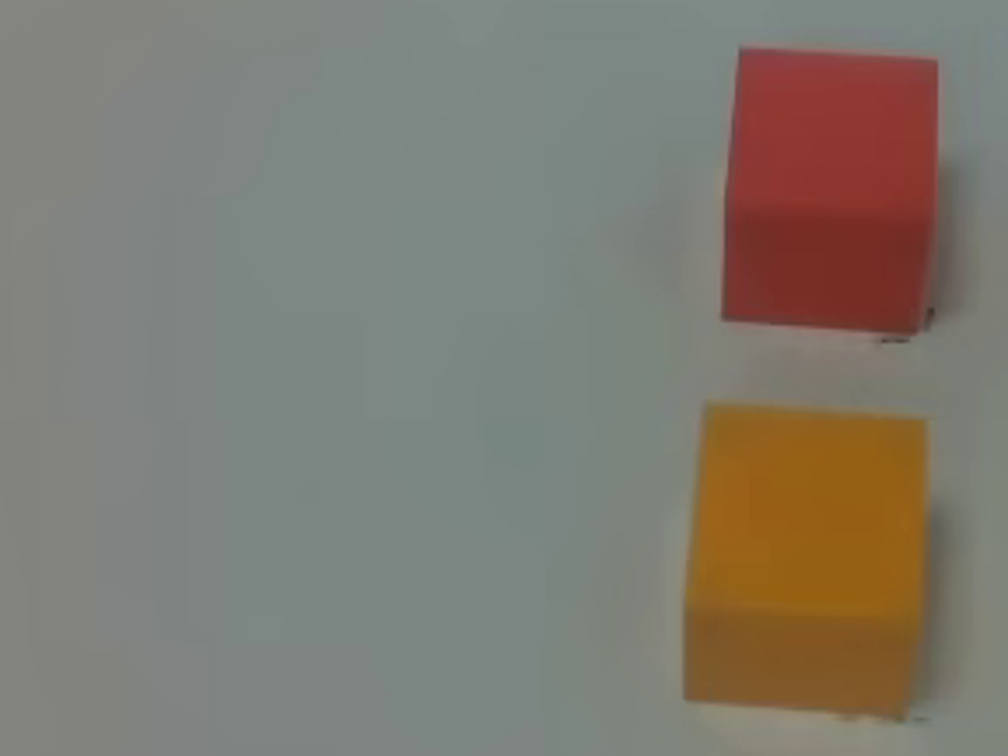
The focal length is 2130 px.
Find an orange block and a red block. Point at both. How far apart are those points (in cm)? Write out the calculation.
Orange block: at (806, 582), depth ~ 36.3 cm
Red block: at (834, 134), depth ~ 41.7 cm
Offset in the image plane ~ 8.3 cm
Depth offset = 41.7 - 36.3 = 5.4 cm
Distance = sqrt(offset in the image plane**2 + depth offset**2) = sqrt(8.3**2 + 5.4**2) = 9.9 cm
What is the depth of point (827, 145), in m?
0.415
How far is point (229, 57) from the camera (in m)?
0.476
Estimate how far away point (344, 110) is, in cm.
46.9
